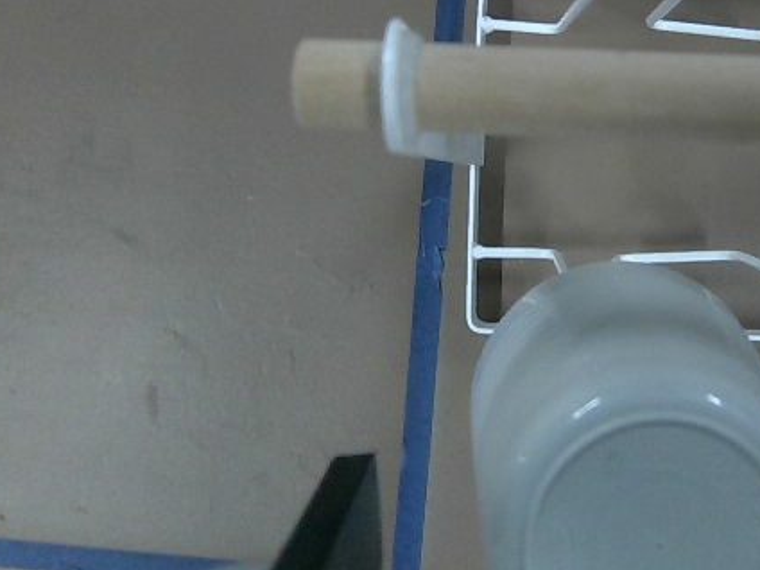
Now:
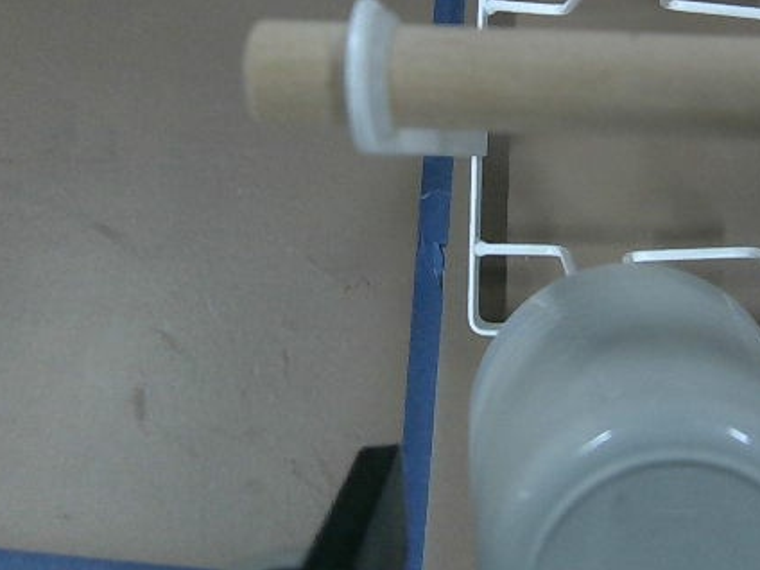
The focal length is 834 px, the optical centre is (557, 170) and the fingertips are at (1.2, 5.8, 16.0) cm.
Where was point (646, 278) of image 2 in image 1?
[633, 273]
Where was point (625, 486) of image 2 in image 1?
[613, 445]
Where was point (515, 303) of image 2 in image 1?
[510, 302]
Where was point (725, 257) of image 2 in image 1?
[707, 259]
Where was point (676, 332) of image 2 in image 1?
[660, 317]
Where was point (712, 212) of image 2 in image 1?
[695, 217]
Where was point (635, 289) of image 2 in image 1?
[623, 282]
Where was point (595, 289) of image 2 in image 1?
[587, 282]
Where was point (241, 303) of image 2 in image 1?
[250, 304]
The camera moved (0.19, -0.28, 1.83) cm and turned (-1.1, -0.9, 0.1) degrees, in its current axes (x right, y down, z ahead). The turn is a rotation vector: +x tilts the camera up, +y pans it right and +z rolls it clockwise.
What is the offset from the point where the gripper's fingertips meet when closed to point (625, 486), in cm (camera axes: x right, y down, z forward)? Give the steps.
Match in image 1: (613, 445)
Lens distortion: small
With the camera's turn undone = (613, 445) rotated by (1.1, 0.9, -0.1) degrees = (626, 428)
Parallax in y = 428 − 486 = -58 px
Pixels from centre = 428 − 170 = 258 px
Depth = (focal length × move down − pixels from centre × move ahead) / parallax = (834 × (-0.28) − 258 × 1.83) / (-58) = (-233.52 − 472.14) / (-58) = -705.66 / (-58) = 12.2 cm
Right of the camera = (x − centre x) × depth / focal length = (625 − 557) × 12.2 / 834 = 1.0 cm
Down from the camera = (y − centre y) × depth / focal length = (486 − 170) × 12.2 / 834 = 4.6 cm
Offset = (right, down, depth) − fingertips = (1.0, 4.6, 12.2) − (1.2, 5.8, 16.0) = (-0.2, -1.2, -3.8) cm
Would the fingertips close on that exact spot? maybe
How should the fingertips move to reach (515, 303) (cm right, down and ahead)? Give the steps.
Match in image 1: (510, 302)
Lens distortion: small, but there's too little parallax to triangulate reliably
Estimated depth ≈ 27.6 cm
Right of the camera = (x − centre x) × depth / focal length = (515 − 557) × 27.6 / 834 = -1.4 cm
Down from the camera = (y − centre y) × depth / focal length = (303 − 170) × 27.6 / 834 = 4.4 cm
Offset = (right, down, depth) − fingertips = (-1.4, 4.4, 27.6) − (1.2, 5.8, 16.0) = (-2.6, -1.4, 11.6) cm
Would the fingertips close on that exact spot? no
